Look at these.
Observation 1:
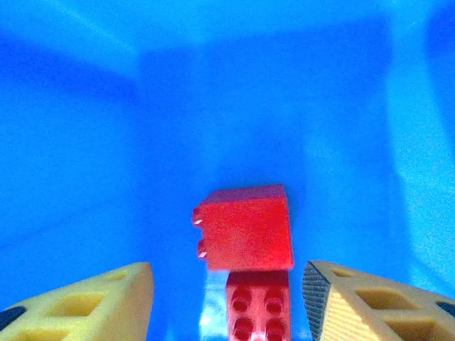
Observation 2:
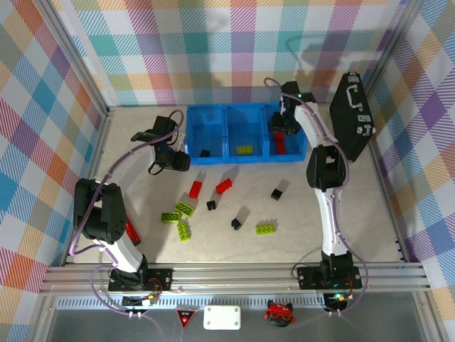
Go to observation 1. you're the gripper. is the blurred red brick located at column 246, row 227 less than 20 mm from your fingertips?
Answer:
No
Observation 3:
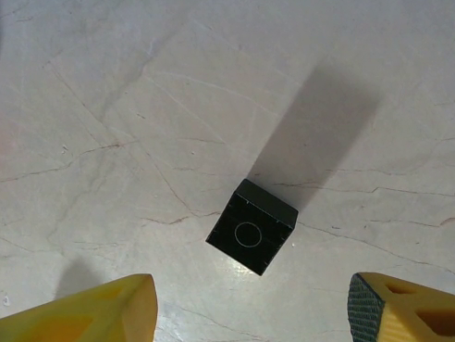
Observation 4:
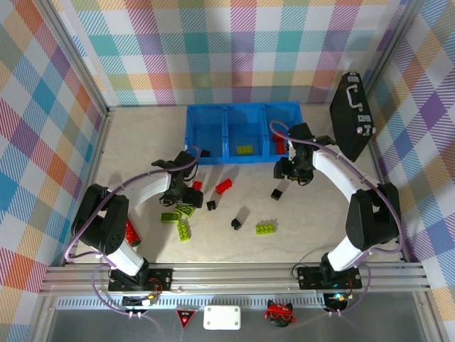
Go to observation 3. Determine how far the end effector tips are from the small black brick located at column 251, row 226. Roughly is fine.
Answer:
~76 mm
